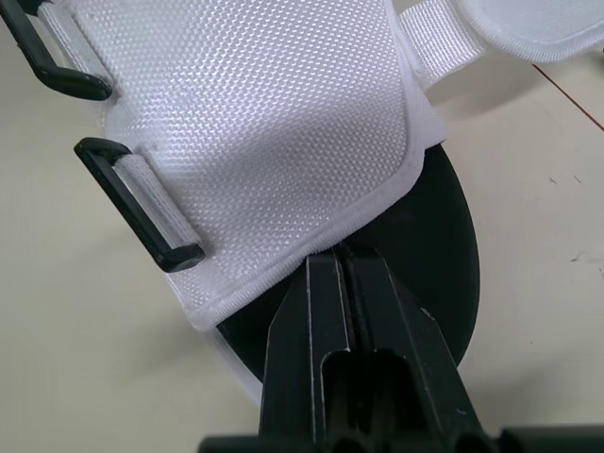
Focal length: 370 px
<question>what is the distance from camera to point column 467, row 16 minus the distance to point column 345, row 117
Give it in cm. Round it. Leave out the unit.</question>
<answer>3</answer>
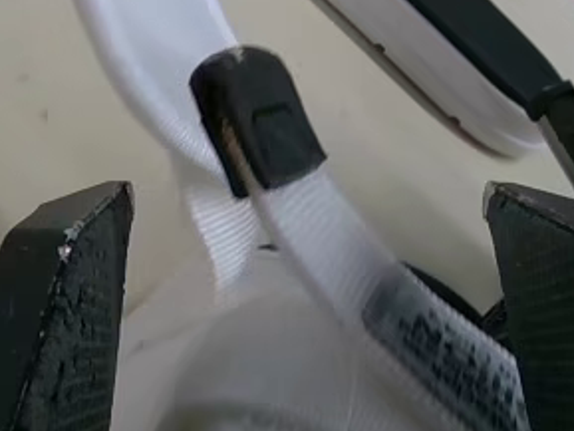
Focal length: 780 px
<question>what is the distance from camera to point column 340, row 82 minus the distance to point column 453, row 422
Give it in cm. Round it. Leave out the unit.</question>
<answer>20</answer>
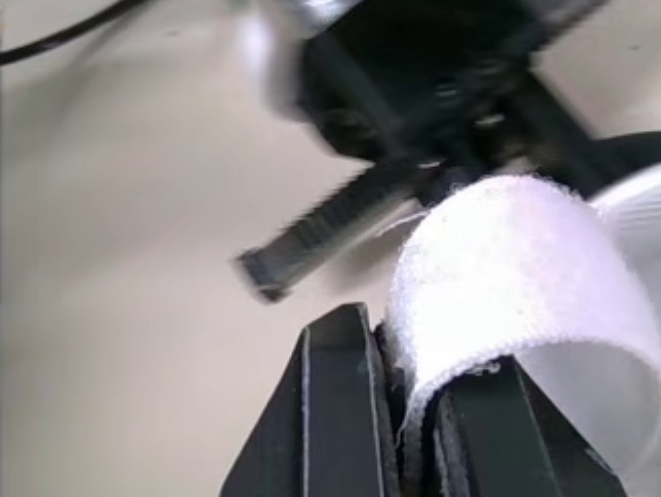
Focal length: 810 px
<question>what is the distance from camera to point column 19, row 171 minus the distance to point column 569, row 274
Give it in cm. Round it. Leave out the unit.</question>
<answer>19</answer>
